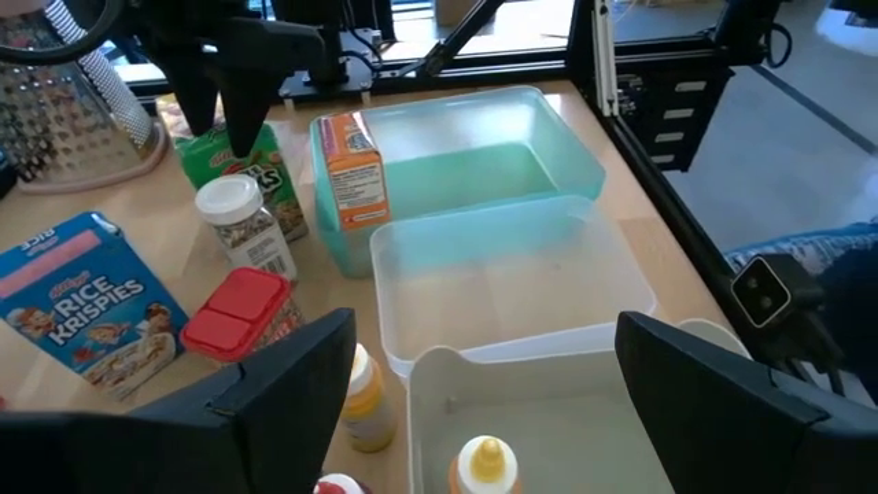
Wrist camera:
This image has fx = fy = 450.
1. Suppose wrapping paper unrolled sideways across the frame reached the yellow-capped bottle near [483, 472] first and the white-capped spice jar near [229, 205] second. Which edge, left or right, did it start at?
right
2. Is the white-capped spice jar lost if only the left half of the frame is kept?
no
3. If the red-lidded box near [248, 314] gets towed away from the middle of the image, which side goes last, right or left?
right
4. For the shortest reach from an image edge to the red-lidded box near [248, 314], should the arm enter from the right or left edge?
left
